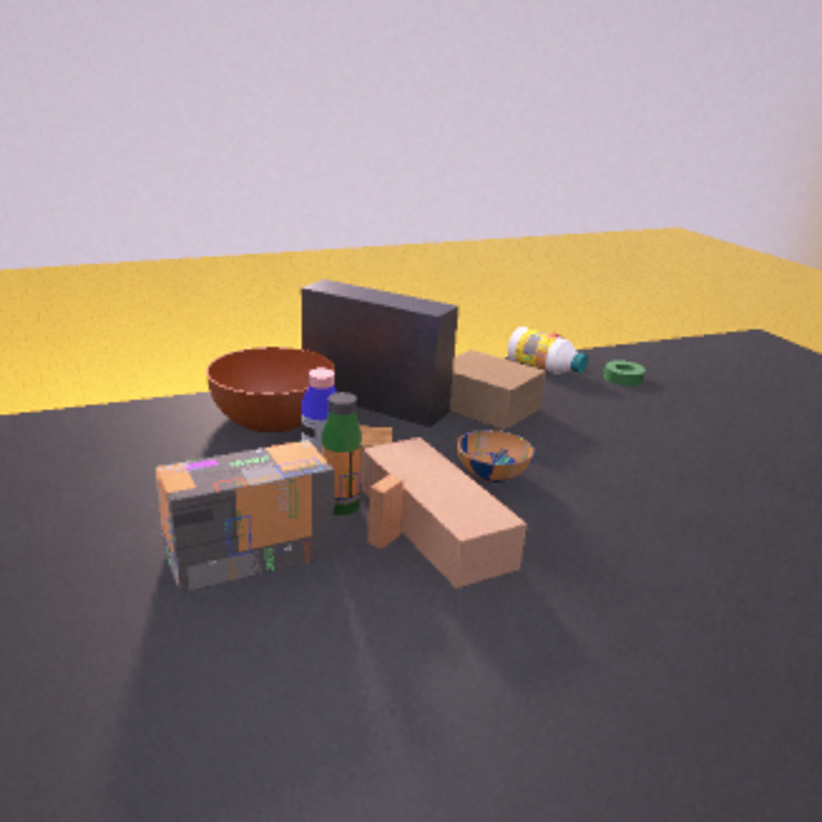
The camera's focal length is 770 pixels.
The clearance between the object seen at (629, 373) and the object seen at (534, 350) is 33 mm.
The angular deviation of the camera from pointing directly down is 66 deg.
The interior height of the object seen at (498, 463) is 35 mm.
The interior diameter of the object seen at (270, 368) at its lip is 170 mm.
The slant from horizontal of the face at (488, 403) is 90 deg.
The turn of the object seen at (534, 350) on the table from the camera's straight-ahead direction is 51 deg.
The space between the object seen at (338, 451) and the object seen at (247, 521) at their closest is 31 mm.
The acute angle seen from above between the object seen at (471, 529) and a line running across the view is 60 deg.
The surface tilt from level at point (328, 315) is 90 deg.
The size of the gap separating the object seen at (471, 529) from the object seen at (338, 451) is 15 mm.
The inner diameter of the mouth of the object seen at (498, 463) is 90 mm.
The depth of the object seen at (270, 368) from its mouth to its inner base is 72 mm.
